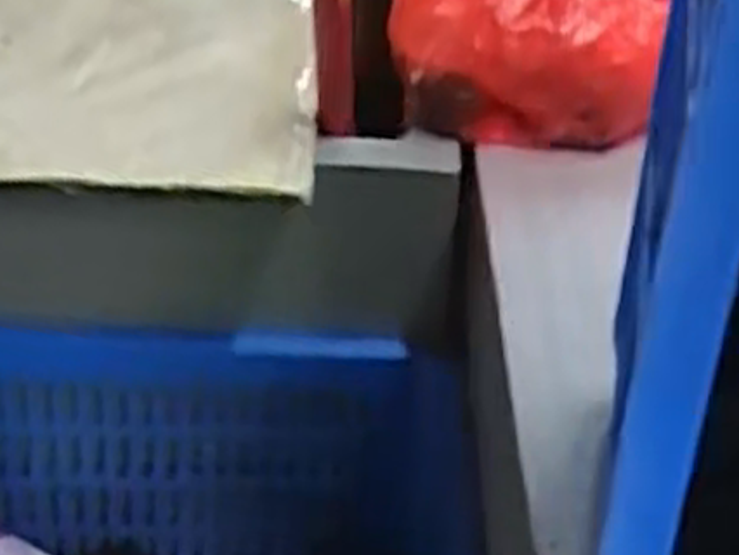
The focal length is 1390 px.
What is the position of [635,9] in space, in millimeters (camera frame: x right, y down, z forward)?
(164, -165, 839)

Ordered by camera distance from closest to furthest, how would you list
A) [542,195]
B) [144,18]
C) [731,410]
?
[731,410], [542,195], [144,18]

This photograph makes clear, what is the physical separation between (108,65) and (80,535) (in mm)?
330

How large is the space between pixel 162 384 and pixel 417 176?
21.4 centimetres

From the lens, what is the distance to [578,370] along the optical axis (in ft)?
2.213

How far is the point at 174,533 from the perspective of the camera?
3.266 ft

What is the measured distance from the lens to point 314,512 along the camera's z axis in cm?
100.2

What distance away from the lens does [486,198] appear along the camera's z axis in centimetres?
82.9

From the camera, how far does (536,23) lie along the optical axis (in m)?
0.838

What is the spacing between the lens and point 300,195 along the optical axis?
0.801 metres

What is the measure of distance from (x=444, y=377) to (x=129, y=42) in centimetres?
29.4

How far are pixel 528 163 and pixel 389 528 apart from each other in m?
0.303

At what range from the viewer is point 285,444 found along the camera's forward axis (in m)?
0.954

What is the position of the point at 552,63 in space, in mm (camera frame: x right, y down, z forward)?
(114, -133, 854)

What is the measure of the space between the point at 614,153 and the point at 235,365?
0.275 meters

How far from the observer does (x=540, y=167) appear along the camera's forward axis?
2.801ft

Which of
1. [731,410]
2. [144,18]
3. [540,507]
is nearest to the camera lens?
[731,410]

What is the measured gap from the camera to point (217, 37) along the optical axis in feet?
3.040

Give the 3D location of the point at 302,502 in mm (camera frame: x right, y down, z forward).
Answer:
(-46, 157, 993)

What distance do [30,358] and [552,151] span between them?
0.353 metres

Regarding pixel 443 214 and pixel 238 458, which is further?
pixel 238 458

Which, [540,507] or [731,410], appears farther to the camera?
[540,507]

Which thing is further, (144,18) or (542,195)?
(144,18)
